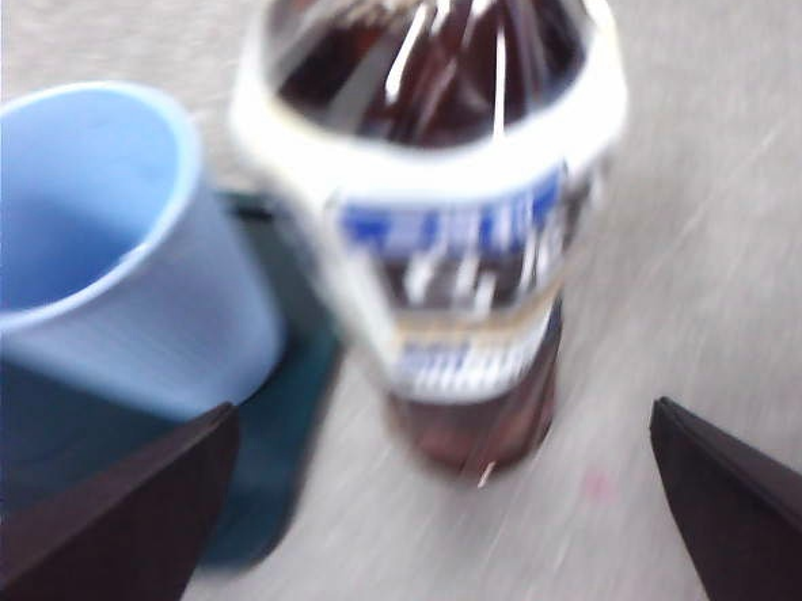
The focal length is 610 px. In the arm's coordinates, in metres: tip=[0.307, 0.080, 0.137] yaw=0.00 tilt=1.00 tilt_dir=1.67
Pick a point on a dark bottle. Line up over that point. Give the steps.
Dark bottle: pixel (448, 209)
Going straight down, the gripper lands at: (493, 544)
Offset right in the picture ≈ 0.008 m, ignoring height (the point only appears left of the landing spot because of the viewpoint)
Offset up in the picture ≈ 0.008 m
Picture right, in the arm's axes = (cos(yaw), sin(yaw)) = (cos(0.00), sin(0.00)) = (1.000, 0.000)
Picture up, in the arm's axes = (-sin(yaw), cos(yaw)) = (0.000, 1.000)
Move = offset right * picture right + offset up * picture up = 0.008 * (1.000, 0.000) + 0.008 * (0.000, 1.000) = (0.008, 0.008) m
Target = tip + move = (0.307, 0.080) + (0.008, 0.008) = (0.315, 0.088) m
Distance to move = sqrt(0.008^2 + 0.008^2) = 0.011 m
Lined up already (within 0.02 m)? 0.011 < 0.02, so yes
